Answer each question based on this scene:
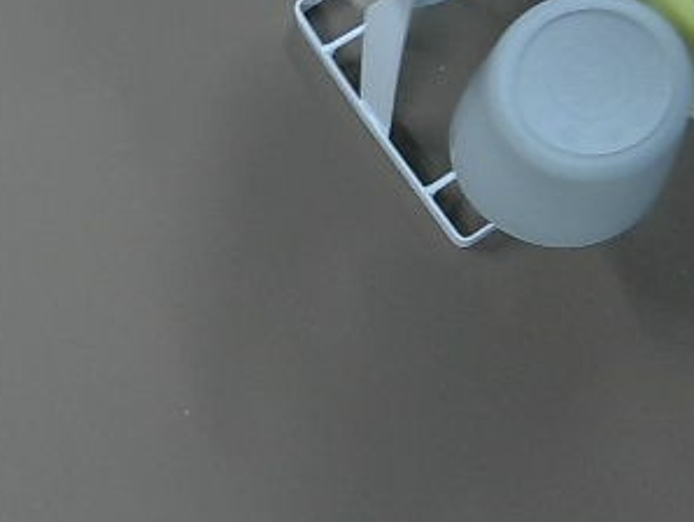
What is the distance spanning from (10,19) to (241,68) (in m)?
0.116

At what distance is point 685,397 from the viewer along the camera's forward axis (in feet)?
1.513

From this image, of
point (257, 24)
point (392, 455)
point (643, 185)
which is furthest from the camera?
point (257, 24)

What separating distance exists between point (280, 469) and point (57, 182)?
161mm

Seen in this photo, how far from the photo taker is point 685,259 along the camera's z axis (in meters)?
0.471

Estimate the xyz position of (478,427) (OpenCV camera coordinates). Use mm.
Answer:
(52, 67, 460)

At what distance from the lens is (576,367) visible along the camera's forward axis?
46.4 centimetres

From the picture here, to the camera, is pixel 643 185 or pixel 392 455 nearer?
pixel 643 185

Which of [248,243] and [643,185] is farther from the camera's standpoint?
[248,243]

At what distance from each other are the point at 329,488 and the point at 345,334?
0.063 meters

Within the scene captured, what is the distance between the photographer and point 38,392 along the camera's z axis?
0.464 meters

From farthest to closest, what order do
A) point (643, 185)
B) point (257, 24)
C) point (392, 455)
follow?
point (257, 24) → point (392, 455) → point (643, 185)

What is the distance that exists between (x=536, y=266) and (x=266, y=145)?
12.6 centimetres

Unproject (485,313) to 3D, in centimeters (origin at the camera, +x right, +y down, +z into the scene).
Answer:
(5.7, 2.1, 46.8)

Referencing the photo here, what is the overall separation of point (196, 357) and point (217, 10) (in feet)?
0.527

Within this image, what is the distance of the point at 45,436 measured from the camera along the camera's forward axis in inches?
18.15

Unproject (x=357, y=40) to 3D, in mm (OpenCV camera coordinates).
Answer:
(5, -100, 490)

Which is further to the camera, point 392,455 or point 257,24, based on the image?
point 257,24

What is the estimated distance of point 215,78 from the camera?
0.489m

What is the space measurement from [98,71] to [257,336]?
145mm

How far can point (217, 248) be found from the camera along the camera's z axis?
0.475 metres

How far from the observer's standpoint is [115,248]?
1.559 ft

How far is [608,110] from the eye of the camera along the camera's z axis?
12.53 inches
